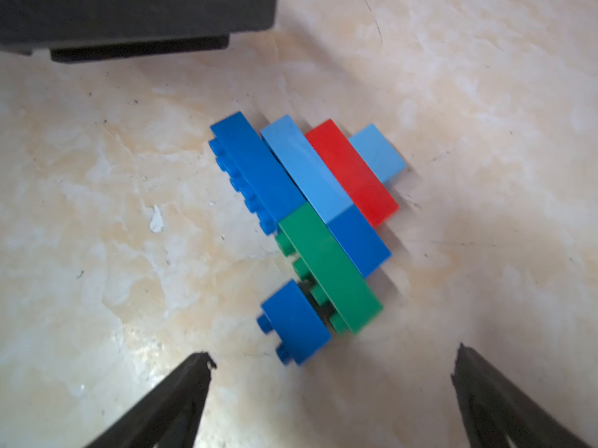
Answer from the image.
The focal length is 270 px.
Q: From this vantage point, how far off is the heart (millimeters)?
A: 143mm.
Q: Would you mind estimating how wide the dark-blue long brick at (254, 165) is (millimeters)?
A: 28mm.
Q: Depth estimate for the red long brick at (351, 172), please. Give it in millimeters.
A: 151mm.
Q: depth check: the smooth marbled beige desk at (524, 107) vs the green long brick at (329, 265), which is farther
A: The smooth marbled beige desk.
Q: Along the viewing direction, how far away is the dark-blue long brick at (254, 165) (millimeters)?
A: 147mm.
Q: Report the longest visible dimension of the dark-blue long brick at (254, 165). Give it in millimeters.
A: 65mm.
